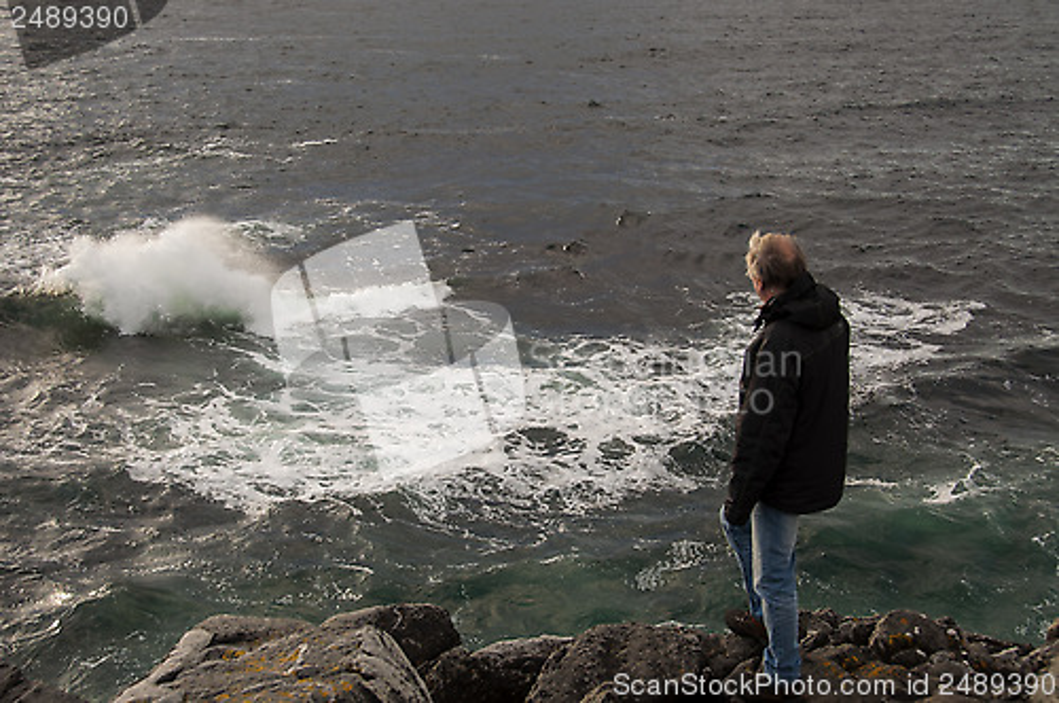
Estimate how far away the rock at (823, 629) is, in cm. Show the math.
Edges: (799, 619), (842, 619)
Real size ~ 23.7 cm
Size in the image = 842 - 799 = 43 px
Focal length ~ 970 px
Depth = focal length * real size / size in the image = 970 * 23.7 / 43 = 534.6 cm
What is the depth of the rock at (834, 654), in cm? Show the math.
Edges: (805, 660), (871, 657)
Real size ~ 33.7 cm
Size in the image = sqrt((871 - 805)**2 + (660 - 657)**2) = 66 px
Depth = focal length * real size / size in the image = 970 * 33.7 / 66 = 495.3 cm
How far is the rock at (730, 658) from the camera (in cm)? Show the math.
Edges: (706, 655), (762, 655)
Real size ~ 28.8 cm
Size in the image = 762 - 706 = 56 px
Depth = focal length * real size / size in the image = 970 * 28.8 / 56 = 498.9 cm
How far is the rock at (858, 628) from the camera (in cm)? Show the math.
Edges: (833, 643), (878, 618)
Real size ~ 28.4 cm
Size in the image = sqrt((878 - 833)**2 + (643 - 618)**2) = 51 px
Depth = focal length * real size / size in the image = 970 * 28.4 / 51 = 540.2 cm
